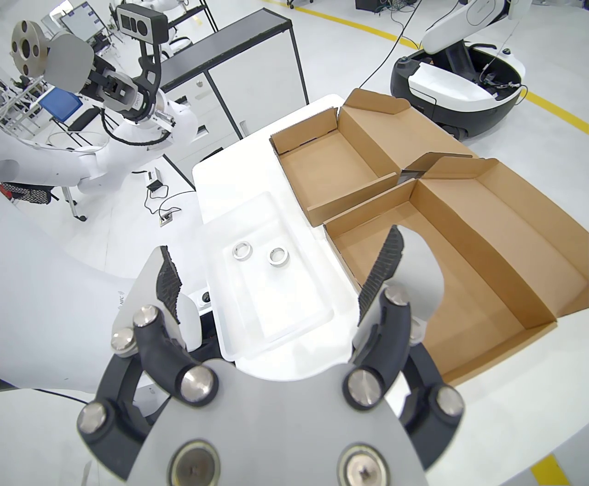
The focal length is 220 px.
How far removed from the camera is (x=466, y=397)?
31.0 centimetres

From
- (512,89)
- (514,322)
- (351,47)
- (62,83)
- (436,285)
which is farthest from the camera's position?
(351,47)

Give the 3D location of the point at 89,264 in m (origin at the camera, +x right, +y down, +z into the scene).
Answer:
(-1.719, 0.263, 1.879)

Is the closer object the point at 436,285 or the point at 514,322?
the point at 436,285

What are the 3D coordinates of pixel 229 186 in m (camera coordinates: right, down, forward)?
(-0.179, -0.150, 0.700)

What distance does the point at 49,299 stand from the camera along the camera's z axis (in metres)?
0.296

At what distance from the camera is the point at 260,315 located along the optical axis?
0.465 m

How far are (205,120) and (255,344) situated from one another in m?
0.962

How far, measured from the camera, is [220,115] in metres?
0.987

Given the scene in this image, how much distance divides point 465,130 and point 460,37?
1.652 feet

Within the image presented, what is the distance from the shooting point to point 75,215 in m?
2.135

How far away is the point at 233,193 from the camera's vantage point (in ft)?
2.229

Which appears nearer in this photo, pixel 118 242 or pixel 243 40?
pixel 243 40

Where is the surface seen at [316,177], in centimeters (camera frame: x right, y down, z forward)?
(8.4, -15.5, 60.8)

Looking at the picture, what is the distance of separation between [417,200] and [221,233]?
0.466 meters

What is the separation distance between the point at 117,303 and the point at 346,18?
13.287 feet

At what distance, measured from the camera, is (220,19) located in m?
3.446

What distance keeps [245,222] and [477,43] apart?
75.52 inches

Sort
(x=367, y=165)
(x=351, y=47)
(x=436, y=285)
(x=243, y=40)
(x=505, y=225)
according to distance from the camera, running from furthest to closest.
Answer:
(x=351, y=47) > (x=243, y=40) > (x=367, y=165) > (x=505, y=225) > (x=436, y=285)

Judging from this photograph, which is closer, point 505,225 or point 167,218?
point 505,225

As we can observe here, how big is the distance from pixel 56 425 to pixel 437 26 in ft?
10.922

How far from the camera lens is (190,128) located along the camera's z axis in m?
0.440

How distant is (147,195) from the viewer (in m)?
2.113
